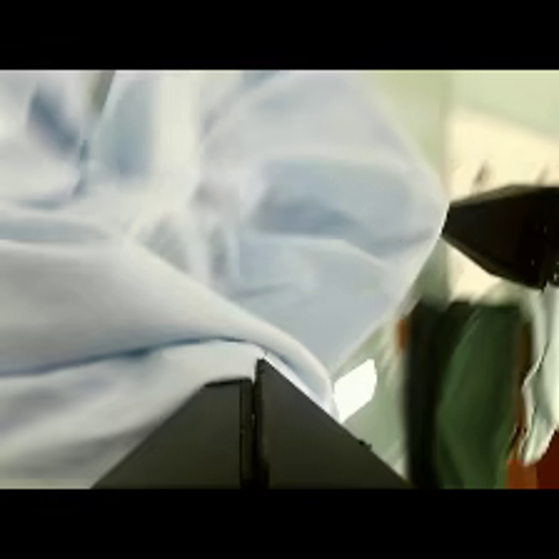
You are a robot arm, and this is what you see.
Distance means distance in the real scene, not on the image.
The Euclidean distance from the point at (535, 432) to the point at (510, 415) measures 7 cm.
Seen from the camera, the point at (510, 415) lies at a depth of 79 cm.
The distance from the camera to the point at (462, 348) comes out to 71 cm.
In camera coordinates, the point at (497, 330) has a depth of 75 cm.
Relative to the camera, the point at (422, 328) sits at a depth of 72 cm.
